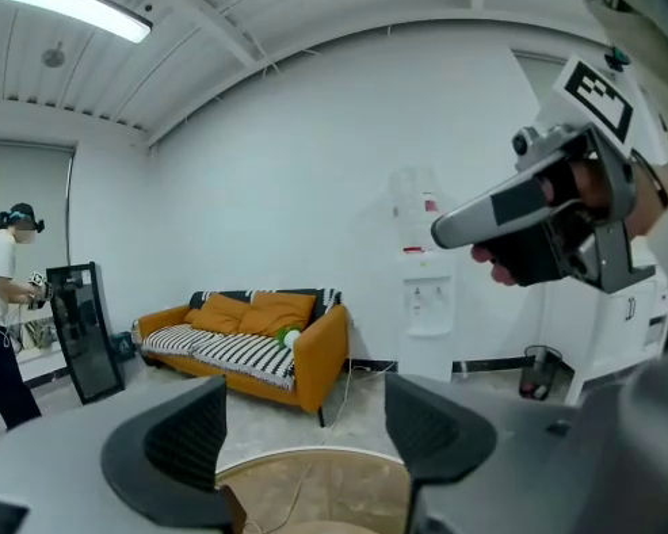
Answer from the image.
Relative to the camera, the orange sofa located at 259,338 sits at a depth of 1.30 meters.
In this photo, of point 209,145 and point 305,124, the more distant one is point 209,145.
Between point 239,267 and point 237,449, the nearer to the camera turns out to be point 237,449.
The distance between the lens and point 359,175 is 1.43 meters.
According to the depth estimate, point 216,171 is 1.82 meters from the camera.
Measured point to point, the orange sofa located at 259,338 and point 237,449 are 0.71 meters apart.
